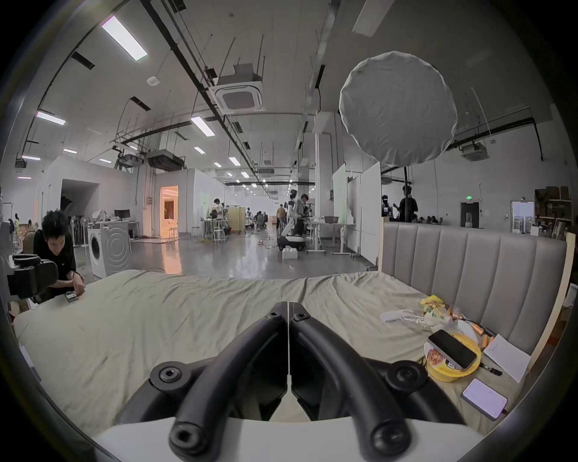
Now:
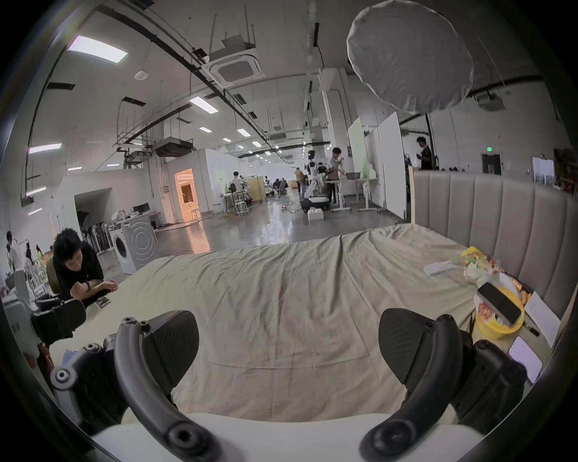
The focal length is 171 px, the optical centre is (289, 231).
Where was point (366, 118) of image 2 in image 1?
[352, 164]
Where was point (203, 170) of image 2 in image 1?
[189, 190]
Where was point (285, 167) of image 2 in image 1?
[269, 201]
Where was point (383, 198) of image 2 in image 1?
[358, 244]
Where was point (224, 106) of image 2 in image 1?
[221, 131]
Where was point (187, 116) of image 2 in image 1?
[185, 133]
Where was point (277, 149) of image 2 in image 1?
[264, 183]
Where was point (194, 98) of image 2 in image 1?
[195, 117]
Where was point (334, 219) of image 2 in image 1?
[308, 260]
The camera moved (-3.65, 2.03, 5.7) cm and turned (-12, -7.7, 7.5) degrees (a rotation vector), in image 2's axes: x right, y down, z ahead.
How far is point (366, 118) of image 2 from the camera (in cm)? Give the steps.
Same point in image 1: (352, 164)
Lens distortion: too large to triangulate
Depth by eye ~ 549.0 cm
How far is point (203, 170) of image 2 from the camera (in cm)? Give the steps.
Same point in image 1: (189, 190)
Lens distortion: too large to triangulate
Depth by eye ~ 623.2 cm
